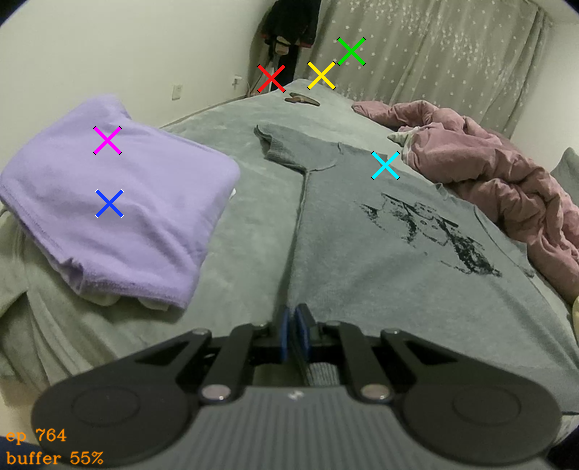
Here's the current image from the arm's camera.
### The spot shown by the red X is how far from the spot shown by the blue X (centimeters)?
254.2

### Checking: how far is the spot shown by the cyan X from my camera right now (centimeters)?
55.9

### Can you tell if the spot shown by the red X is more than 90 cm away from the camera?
Yes.

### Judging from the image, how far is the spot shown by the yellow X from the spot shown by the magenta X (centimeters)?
255.0

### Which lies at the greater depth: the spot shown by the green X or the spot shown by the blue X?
spot shown by the green X

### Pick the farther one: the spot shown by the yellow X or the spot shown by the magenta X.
spot shown by the yellow X

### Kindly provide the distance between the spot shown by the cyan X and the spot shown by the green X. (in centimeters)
219.3

